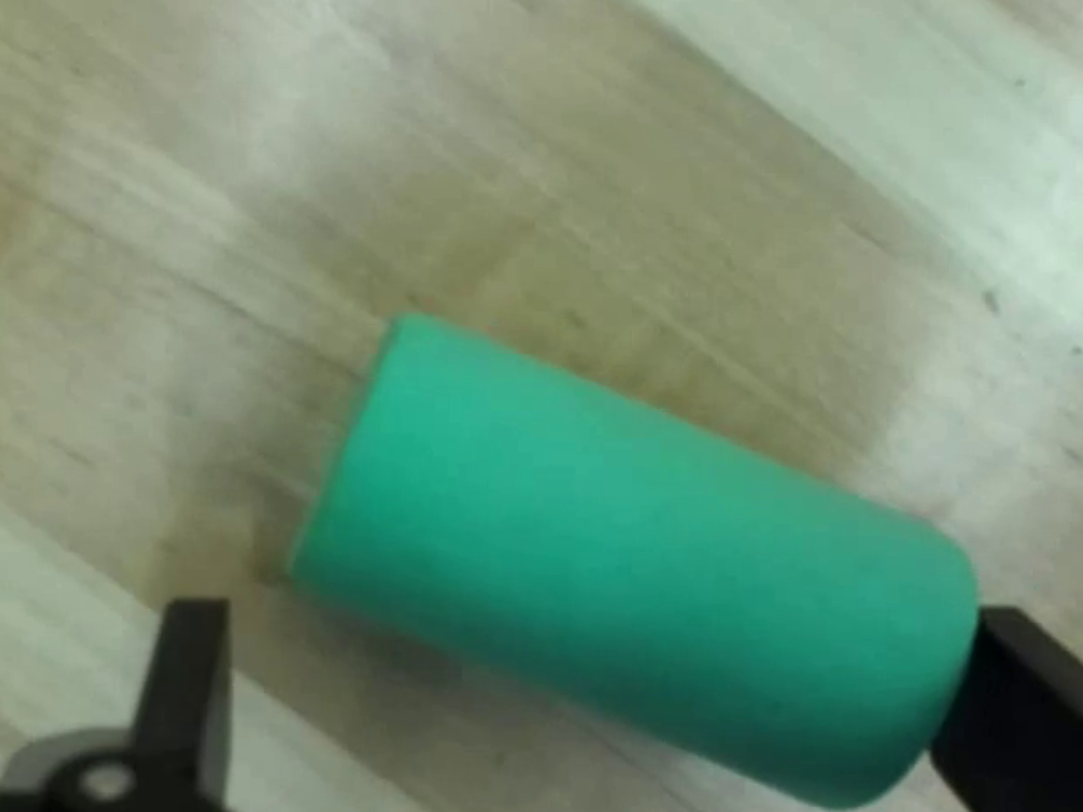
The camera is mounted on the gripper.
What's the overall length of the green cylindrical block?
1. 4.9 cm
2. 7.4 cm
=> 2.
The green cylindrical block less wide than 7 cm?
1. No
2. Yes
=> 2.
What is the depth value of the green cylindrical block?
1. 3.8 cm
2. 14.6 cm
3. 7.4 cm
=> 2.
